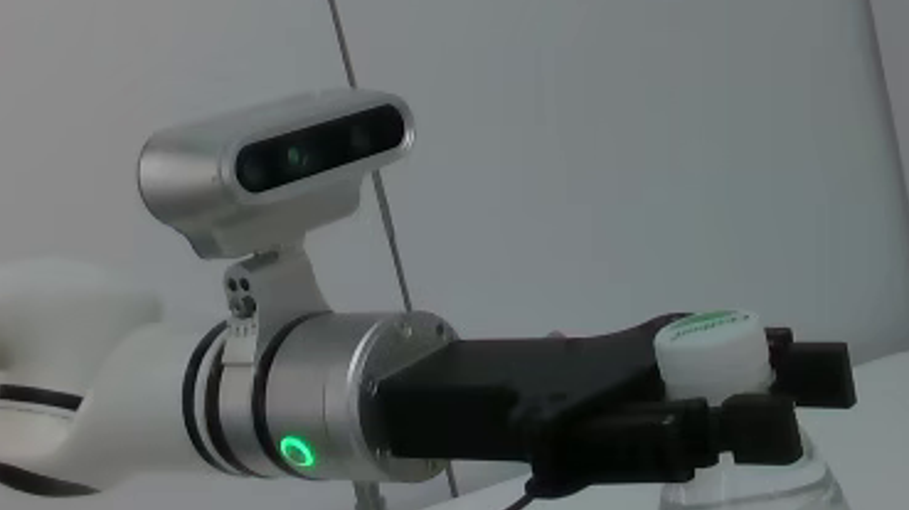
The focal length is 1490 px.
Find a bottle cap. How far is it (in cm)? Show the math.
Location: (713, 356)
Edges: (657, 367), (767, 348)
Apparent size = sqrt((767 - 657)^2 + (367 - 348)^2) = 112 px
Real size ≈ 3.3 cm
Distance = focal length * real size / apparent size = 1490 * 3.3 / 112 = 43.9 cm
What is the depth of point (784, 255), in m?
0.990
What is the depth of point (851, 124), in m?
0.999
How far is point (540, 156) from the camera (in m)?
0.923
